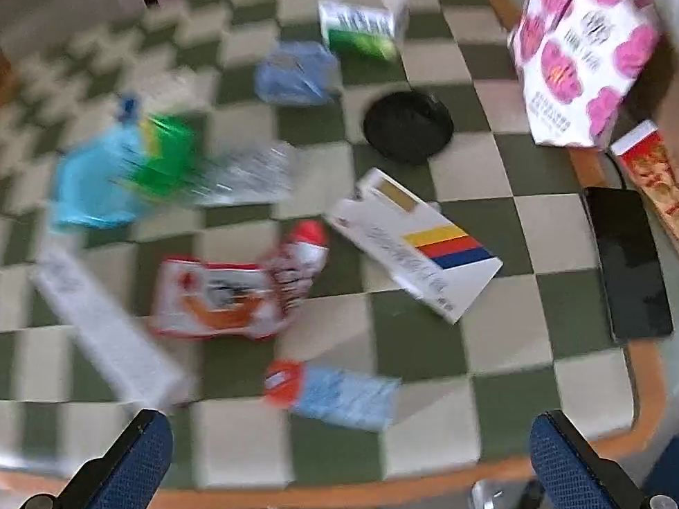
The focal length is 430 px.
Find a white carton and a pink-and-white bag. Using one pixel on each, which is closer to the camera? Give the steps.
White carton: at (414, 254), depth ≈ 36.1 cm
Pink-and-white bag: at (583, 36), depth ≈ 27.7 cm
Compare the depths: 27.7 < 36.1
Closer: pink-and-white bag
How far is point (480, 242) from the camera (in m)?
0.364
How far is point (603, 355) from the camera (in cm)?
32.4
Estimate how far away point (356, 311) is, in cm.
35.0
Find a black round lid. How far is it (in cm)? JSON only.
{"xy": [408, 126], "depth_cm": 40.4}
